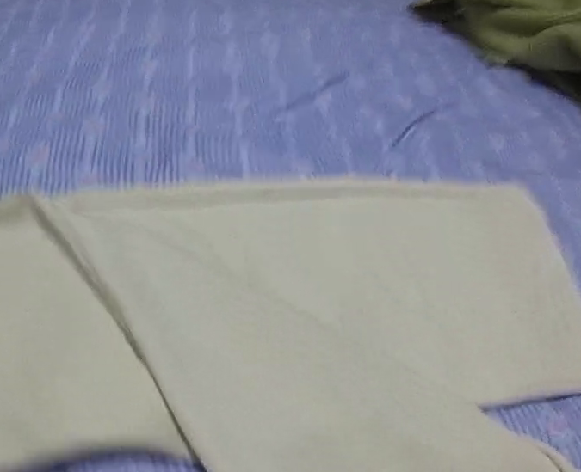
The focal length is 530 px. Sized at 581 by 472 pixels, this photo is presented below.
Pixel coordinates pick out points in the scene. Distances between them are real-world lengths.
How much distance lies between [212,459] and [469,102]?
22.36 inches

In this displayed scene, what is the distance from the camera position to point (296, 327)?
37.2 centimetres

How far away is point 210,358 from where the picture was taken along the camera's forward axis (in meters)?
0.344

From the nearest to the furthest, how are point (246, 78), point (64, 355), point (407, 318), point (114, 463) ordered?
1. point (114, 463)
2. point (64, 355)
3. point (407, 318)
4. point (246, 78)

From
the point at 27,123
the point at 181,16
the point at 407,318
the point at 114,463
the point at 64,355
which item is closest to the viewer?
the point at 114,463

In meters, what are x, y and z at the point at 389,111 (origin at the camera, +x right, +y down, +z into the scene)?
(0.119, -0.152, 0.612)

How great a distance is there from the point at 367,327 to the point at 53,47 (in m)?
0.607

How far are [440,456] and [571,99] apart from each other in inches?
26.65

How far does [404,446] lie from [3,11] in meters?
0.992

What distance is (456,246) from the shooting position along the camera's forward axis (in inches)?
17.94

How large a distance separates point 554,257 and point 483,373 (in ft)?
0.562

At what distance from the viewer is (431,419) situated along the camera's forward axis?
33.3 centimetres

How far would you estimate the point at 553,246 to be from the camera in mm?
478

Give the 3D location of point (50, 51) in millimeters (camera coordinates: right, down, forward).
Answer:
(-324, -288, 679)

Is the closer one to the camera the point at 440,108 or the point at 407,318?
the point at 407,318

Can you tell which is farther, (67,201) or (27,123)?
(27,123)

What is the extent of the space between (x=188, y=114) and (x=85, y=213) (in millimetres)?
184

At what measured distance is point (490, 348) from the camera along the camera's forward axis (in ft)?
1.263

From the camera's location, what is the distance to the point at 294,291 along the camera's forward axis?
0.397 metres

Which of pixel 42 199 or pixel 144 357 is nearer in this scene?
pixel 144 357

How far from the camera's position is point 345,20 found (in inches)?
32.42

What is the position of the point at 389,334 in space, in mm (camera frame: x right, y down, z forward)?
(74, 69, 381)

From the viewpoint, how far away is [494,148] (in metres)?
0.590
